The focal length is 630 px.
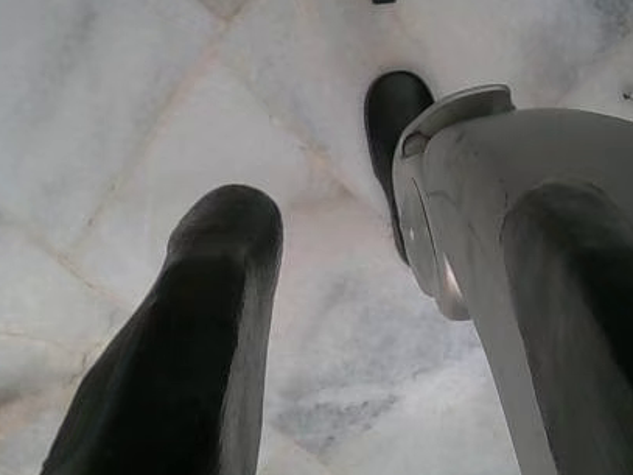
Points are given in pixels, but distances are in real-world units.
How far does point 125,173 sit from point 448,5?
0.345 meters

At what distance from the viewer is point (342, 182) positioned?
1.985ft

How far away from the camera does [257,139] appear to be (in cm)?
59.7

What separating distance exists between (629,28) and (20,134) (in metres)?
0.582

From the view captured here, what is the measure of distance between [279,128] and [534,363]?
518 millimetres

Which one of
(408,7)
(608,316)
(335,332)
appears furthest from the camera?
(335,332)

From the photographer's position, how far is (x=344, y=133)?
59.1 centimetres

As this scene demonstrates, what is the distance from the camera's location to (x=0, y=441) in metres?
0.706

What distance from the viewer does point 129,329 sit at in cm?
7.0

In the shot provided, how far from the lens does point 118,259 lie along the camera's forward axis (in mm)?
640

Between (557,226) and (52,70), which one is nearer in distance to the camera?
(557,226)

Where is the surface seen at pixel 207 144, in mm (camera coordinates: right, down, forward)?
(-103, -89, 601)

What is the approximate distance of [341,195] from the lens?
0.609 meters

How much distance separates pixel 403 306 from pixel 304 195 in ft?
0.493

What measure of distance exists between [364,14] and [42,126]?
0.324 meters

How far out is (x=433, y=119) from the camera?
0.327 meters

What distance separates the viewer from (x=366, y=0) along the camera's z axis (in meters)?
0.556

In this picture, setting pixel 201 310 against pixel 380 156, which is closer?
pixel 201 310

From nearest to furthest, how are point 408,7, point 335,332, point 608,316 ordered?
point 608,316 → point 408,7 → point 335,332

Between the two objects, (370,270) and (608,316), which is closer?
(608,316)

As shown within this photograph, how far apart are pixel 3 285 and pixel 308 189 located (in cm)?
32.7

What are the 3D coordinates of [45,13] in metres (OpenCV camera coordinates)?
(-0.248, -0.206, 0.573)

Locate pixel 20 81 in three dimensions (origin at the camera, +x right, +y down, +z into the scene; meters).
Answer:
(-0.278, -0.147, 0.592)
